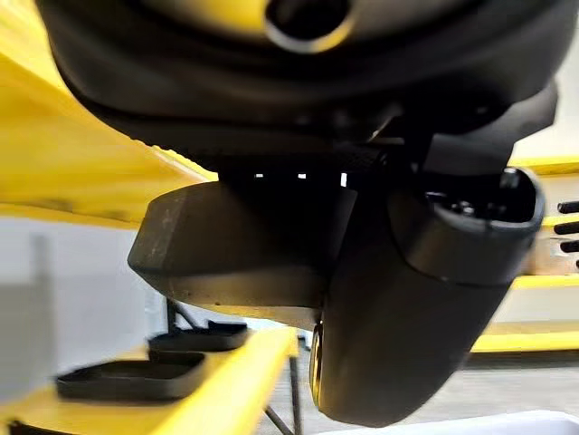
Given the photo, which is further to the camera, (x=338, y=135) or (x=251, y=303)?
(x=251, y=303)

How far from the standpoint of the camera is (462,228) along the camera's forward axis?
0.190 feet

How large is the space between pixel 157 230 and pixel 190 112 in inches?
3.97

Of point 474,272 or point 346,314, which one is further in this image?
point 346,314

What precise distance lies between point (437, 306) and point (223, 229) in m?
0.08

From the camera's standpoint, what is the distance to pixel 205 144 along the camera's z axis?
69 mm

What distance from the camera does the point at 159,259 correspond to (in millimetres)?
132

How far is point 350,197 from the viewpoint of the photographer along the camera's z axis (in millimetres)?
103

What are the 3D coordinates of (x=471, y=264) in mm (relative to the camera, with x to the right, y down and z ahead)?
(37, 8, 61)

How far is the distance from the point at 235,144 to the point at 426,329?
0.07 meters

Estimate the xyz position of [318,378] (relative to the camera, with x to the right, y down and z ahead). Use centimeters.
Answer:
(0.7, 6.5, 11.9)

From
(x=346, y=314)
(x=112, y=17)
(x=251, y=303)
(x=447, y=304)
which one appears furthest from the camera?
(x=251, y=303)

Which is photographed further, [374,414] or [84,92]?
[374,414]

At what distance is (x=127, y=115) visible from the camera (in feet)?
0.21

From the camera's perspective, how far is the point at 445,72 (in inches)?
1.97

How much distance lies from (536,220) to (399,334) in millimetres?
44

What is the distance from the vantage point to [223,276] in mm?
108

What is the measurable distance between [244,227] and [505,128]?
0.09 metres

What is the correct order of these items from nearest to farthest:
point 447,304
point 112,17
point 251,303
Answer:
1. point 112,17
2. point 447,304
3. point 251,303

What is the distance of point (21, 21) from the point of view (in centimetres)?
16.0

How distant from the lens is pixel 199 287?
0.395ft

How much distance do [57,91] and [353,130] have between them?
0.23 meters

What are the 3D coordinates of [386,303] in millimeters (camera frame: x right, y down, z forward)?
(22, 20, 73)
